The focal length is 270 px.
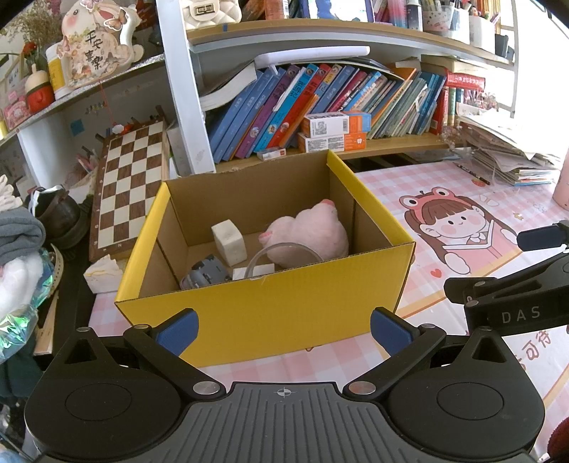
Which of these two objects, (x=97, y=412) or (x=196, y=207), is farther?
(x=196, y=207)

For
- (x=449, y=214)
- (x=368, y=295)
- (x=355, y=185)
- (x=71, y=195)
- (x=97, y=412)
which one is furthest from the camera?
(x=71, y=195)

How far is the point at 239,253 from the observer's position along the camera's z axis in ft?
1.161

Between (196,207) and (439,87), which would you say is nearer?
(196,207)

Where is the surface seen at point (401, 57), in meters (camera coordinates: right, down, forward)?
(0.355, -0.578, 0.607)

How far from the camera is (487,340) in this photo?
7.0cm

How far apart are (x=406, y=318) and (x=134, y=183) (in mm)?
456

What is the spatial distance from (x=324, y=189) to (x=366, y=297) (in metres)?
0.207

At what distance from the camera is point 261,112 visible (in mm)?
508

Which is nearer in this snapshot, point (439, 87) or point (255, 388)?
point (255, 388)

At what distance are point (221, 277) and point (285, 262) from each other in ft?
0.256

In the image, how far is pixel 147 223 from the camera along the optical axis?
0.254 m

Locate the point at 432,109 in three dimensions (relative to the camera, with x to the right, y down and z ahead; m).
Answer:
(0.408, -0.376, 0.585)

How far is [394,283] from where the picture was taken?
0.705ft

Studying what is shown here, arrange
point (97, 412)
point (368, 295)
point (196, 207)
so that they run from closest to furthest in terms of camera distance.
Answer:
point (97, 412) → point (368, 295) → point (196, 207)

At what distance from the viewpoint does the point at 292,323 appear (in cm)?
22.1

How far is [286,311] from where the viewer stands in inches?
8.25

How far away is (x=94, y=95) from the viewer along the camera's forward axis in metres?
0.514

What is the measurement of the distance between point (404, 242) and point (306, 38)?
20.75 inches

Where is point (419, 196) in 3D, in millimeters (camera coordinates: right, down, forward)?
(257, -95, 460)

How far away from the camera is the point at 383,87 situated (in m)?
0.537

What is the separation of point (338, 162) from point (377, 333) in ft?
0.816

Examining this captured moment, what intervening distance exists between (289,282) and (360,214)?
13.8cm
